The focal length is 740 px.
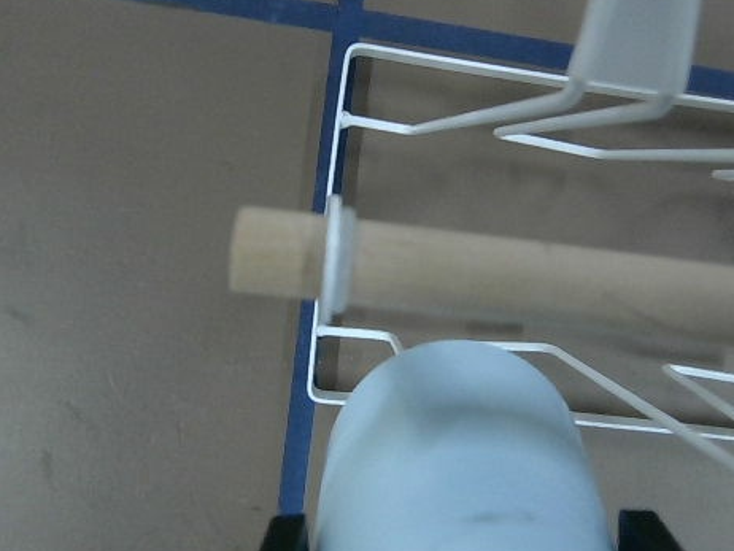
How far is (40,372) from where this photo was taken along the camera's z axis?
0.934 feet

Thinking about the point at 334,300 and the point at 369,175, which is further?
the point at 369,175

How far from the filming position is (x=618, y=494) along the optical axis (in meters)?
0.30

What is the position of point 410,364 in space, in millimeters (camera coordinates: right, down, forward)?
(10, 21, 170)

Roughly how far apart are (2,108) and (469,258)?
0.23m

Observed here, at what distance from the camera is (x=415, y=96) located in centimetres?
27.7

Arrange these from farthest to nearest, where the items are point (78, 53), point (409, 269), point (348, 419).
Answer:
1. point (78, 53)
2. point (348, 419)
3. point (409, 269)

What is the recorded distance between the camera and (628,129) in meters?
0.28

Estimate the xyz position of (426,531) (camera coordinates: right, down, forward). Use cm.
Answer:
(1.0, 4.3, 12.2)

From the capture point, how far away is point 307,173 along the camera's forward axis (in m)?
0.28

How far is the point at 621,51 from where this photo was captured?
12.6 cm

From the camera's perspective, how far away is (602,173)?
0.28 m

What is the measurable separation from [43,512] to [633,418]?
0.23m

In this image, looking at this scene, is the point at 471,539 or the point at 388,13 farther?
the point at 388,13

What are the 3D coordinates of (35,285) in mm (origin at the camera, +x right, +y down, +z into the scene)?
(-123, 4, 282)

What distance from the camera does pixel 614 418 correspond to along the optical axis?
293 mm

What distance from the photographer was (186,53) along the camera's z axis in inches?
10.85

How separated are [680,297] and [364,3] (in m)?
0.20

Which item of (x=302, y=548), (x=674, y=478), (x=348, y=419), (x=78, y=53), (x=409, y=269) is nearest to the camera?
(x=409, y=269)

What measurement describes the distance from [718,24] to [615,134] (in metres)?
0.06

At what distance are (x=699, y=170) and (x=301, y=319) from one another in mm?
167

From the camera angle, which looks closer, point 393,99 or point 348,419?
point 348,419

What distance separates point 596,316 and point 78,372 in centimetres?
22.7
